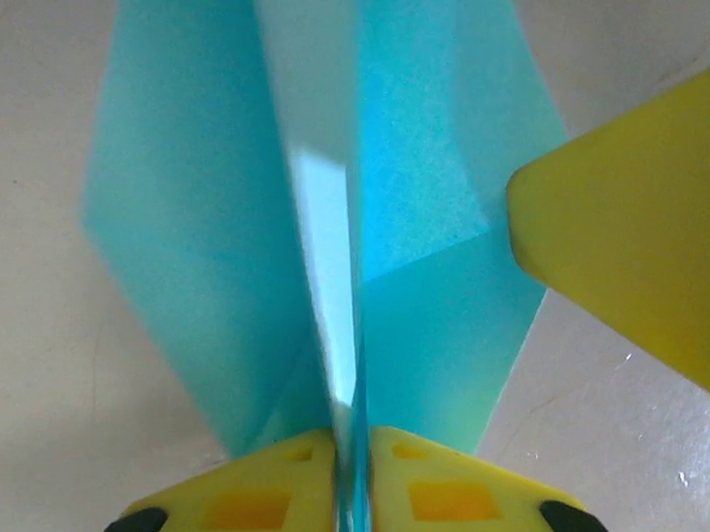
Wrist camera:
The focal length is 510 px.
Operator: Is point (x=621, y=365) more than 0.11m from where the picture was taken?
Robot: yes
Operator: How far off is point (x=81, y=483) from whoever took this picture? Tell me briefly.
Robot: It's roughly 0.106m from the lens.
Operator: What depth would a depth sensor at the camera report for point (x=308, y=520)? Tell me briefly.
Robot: The camera is 0.061m from point (x=308, y=520).
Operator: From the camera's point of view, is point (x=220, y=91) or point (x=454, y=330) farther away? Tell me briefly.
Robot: It would be point (x=454, y=330).
